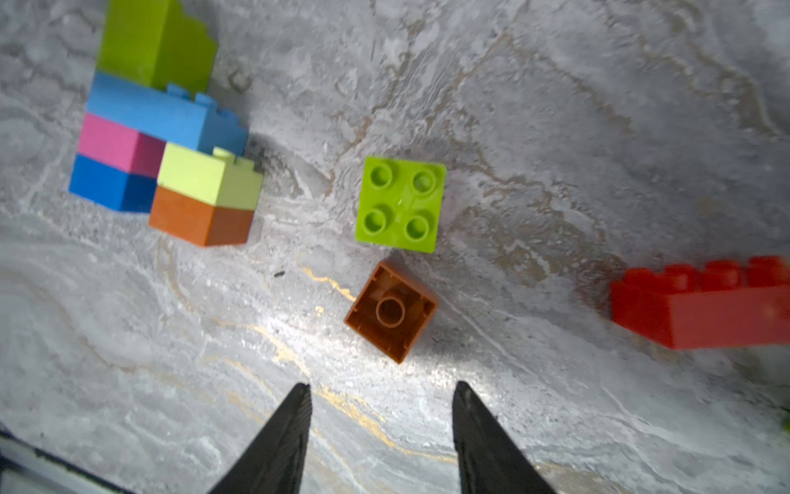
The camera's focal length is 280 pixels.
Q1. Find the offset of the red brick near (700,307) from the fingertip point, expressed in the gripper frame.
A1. 115 millimeters right, 23 millimeters up, 19 millimeters forward

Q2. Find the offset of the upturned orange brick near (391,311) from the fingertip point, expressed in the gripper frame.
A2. 3 millimeters right, 3 millimeters up, 40 millimeters forward

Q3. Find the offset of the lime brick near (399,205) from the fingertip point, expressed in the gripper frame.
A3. 5 millimeters right, 52 millimeters up, 37 millimeters forward

